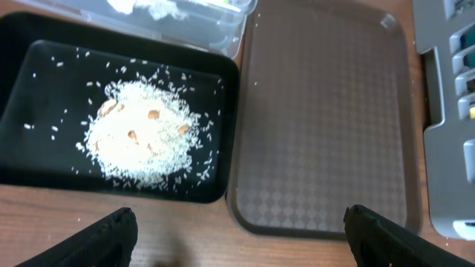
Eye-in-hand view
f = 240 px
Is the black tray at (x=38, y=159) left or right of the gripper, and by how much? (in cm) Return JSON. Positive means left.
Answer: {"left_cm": 22.4}
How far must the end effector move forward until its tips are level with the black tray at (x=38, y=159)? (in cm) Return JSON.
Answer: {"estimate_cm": 15.6}
